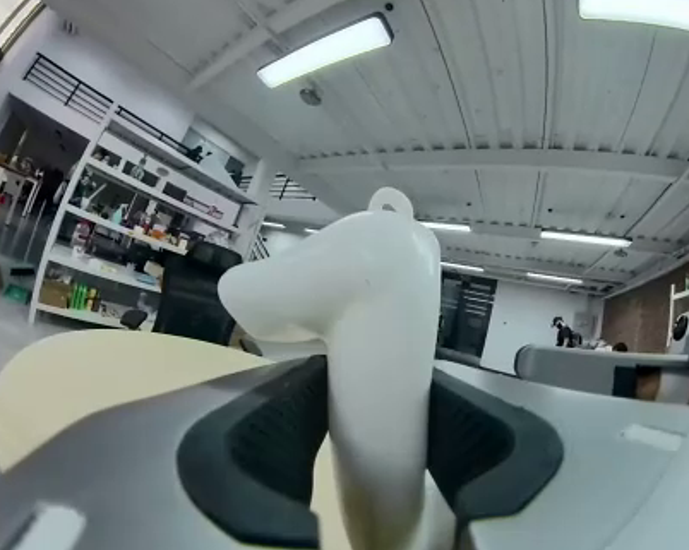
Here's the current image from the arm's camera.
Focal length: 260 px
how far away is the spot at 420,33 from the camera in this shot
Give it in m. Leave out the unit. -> 1.24
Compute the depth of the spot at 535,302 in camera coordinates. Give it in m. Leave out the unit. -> 4.82
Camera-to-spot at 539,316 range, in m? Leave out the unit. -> 4.76
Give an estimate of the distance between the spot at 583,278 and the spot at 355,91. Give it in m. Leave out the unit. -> 5.47
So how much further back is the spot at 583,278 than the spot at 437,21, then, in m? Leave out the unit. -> 2.92
